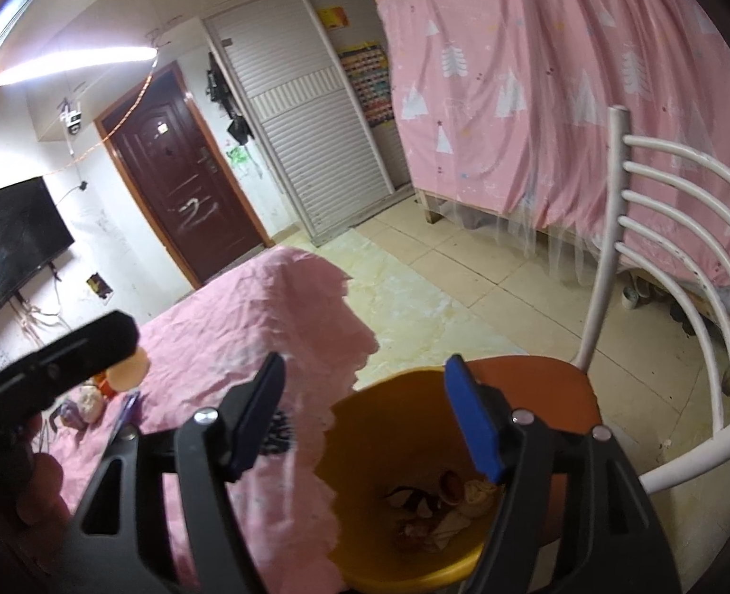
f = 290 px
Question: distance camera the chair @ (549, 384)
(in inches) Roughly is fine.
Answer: 16 in

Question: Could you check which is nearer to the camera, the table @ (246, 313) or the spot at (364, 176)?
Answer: the table @ (246, 313)

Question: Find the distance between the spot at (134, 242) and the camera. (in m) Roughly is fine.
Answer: 2.00 m

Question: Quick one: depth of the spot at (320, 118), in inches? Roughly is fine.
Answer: 69 in

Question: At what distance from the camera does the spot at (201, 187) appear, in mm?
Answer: 2143 mm

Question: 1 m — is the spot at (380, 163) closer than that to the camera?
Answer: no

